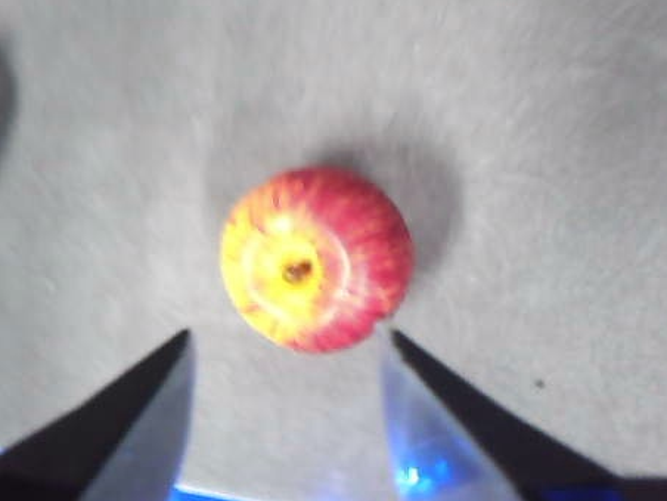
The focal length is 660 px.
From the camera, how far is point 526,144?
0.288 metres

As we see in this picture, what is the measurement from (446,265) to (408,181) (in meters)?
0.041

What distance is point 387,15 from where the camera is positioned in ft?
1.004

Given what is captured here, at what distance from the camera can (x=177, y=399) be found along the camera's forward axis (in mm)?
111

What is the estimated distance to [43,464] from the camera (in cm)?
7.9

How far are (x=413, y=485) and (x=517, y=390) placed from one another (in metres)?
0.187

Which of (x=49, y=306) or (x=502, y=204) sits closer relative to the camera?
(x=502, y=204)

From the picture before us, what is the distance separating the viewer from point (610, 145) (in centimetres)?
27.9

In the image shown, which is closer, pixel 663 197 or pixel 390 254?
pixel 390 254

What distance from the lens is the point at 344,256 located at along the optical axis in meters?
0.240

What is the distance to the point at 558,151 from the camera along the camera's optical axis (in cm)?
28.5

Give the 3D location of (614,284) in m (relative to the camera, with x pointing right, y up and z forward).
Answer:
(0.113, -0.013, 0.279)

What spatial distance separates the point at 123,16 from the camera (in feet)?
1.137

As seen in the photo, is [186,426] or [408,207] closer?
[186,426]

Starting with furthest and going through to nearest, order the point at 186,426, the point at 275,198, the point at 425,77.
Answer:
1. the point at 425,77
2. the point at 275,198
3. the point at 186,426

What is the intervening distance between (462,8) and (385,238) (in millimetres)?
122

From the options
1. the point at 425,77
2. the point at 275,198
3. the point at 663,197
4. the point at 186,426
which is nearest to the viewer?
the point at 186,426

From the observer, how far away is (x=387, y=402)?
12.8cm

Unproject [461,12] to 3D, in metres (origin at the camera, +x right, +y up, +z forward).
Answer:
(0.057, 0.106, 0.297)

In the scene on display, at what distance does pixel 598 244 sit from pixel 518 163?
0.046 meters

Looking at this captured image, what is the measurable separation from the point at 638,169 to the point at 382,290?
0.119 metres

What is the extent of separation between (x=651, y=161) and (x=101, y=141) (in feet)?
0.866

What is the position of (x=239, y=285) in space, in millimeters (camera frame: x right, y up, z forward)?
(-36, -14, 254)
